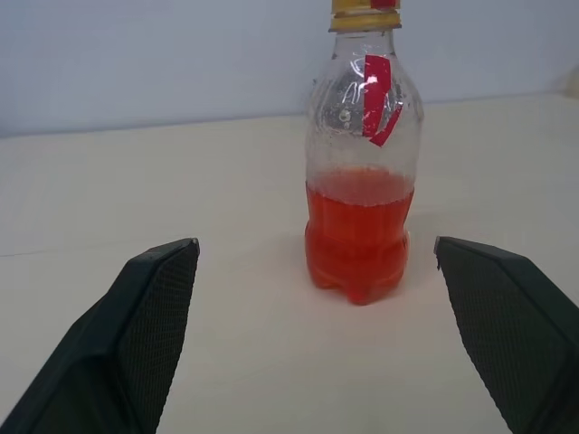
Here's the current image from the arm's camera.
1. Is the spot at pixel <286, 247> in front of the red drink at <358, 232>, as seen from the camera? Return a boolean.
false
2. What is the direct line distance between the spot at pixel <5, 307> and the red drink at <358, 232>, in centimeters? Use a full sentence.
Going straight from the spot at pixel <5, 307> to the red drink at <358, 232> covers 22.5 centimeters.
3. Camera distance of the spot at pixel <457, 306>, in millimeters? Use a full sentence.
From where the picture was taken, the spot at pixel <457, 306> is about 91 millimeters away.
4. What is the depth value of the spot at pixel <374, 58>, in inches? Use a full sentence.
Seen from the camera, the spot at pixel <374, 58> lies at a depth of 6.5 inches.
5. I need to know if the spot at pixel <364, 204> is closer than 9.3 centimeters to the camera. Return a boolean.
false
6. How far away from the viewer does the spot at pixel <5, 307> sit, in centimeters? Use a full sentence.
The spot at pixel <5, 307> is at a depth of 22.3 centimeters.
